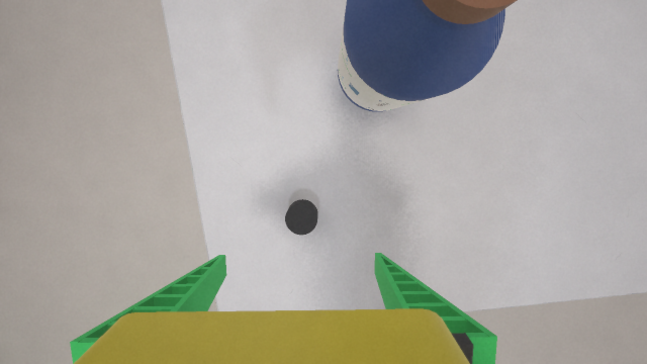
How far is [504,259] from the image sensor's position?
288 mm

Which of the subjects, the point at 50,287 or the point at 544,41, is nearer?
the point at 544,41

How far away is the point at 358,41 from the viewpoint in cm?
13.4

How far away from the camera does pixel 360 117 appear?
272mm

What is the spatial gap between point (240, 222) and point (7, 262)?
1.50 m

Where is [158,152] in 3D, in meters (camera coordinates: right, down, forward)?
(-0.572, -0.103, 1.221)

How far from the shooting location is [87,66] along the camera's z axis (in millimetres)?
1180

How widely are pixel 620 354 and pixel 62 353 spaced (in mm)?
2098

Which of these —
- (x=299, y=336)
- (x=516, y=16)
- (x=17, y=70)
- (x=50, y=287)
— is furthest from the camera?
(x=50, y=287)

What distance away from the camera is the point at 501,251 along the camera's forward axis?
28.7 cm

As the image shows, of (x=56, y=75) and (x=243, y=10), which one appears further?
(x=56, y=75)

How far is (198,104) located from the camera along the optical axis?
27.3cm

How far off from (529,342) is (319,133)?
4.700 ft

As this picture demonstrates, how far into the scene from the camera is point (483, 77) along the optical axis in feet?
0.87

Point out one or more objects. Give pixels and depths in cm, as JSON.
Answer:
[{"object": "cap", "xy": [301, 216], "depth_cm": 26.9}, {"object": "bottle", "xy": [414, 49], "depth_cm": 11.7}]

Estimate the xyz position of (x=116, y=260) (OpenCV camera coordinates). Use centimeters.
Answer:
(-75.2, 28.5, 128.4)

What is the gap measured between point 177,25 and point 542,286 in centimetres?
35.5

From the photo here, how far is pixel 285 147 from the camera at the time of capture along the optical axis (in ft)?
0.91
